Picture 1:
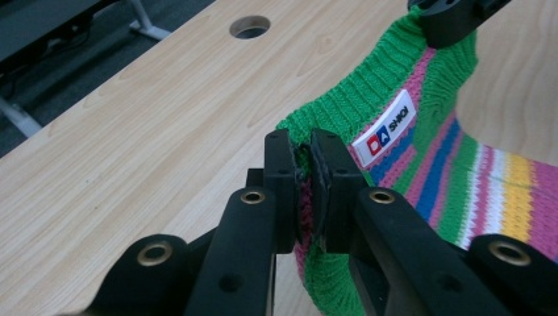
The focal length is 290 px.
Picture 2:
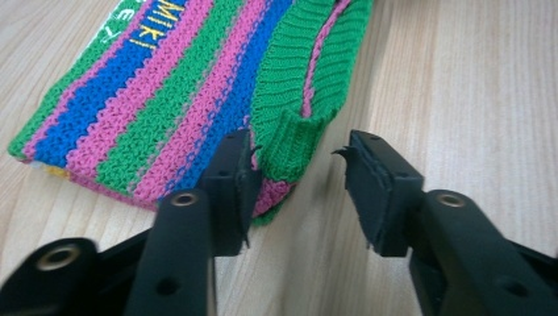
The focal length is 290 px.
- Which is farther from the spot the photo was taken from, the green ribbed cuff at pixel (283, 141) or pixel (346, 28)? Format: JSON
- {"estimate": "pixel (346, 28)"}
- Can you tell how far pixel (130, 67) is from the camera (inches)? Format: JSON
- {"estimate_in": 5.2}
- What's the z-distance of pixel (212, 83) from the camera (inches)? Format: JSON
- {"estimate_in": 5.1}
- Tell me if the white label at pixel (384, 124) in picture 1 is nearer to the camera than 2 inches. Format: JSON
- {"estimate": false}
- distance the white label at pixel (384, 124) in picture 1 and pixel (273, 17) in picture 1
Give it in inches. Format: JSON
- {"estimate_in": 10.8}
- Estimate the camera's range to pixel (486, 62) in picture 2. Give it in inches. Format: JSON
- {"estimate_in": 5.2}
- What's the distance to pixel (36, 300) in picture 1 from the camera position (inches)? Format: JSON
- {"estimate_in": 7.2}
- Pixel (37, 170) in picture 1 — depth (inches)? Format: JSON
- {"estimate_in": 9.7}
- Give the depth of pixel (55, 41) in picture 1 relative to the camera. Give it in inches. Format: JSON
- {"estimate_in": 58.1}
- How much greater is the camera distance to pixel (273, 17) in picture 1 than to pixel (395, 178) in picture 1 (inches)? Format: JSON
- {"estimate_in": 7.7}
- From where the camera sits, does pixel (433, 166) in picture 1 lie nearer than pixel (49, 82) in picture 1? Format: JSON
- {"estimate": true}
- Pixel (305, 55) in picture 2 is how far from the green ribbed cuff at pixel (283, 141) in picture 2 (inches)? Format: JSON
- {"estimate_in": 2.0}
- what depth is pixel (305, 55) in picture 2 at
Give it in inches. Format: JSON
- {"estimate_in": 5.3}
